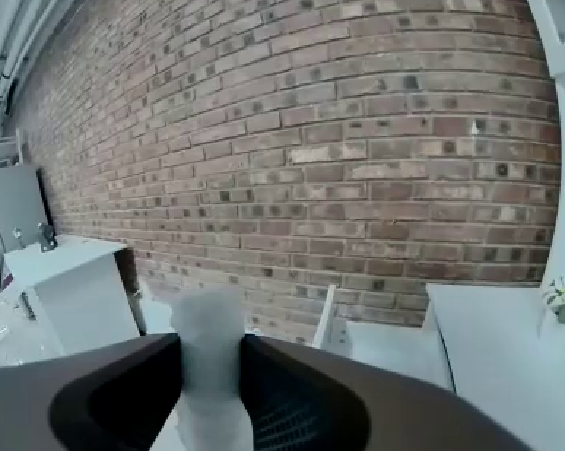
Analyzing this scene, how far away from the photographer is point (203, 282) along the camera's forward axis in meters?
0.962

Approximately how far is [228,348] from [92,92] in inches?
60.42

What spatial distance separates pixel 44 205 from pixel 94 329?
182.9 cm

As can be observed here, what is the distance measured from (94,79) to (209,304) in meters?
1.528

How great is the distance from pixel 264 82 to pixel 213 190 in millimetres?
425

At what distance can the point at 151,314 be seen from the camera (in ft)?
3.769

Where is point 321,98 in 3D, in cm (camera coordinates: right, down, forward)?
(13.1, -37.1, 62.4)

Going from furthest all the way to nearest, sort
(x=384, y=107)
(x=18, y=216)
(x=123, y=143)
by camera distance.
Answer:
(x=18, y=216), (x=123, y=143), (x=384, y=107)

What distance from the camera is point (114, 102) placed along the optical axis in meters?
0.828

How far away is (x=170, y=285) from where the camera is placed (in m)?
1.051

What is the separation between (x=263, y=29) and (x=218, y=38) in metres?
0.172

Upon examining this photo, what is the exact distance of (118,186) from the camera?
38.31 inches

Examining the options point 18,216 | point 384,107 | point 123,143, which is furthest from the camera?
point 18,216

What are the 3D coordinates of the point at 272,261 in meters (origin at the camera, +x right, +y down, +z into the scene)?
(-0.035, 0.136, 0.823)

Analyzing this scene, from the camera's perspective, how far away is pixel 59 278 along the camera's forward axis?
65.6cm

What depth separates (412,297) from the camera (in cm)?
70.4

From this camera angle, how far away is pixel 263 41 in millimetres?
605

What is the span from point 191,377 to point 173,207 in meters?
0.938

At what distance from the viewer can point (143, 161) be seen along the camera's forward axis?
0.875m

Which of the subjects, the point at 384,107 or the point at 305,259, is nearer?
the point at 384,107

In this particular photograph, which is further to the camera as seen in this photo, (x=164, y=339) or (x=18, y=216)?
(x=18, y=216)

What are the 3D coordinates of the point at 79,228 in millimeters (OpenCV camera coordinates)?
(-1591, 14, 1264)

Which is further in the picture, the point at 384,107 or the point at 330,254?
the point at 330,254
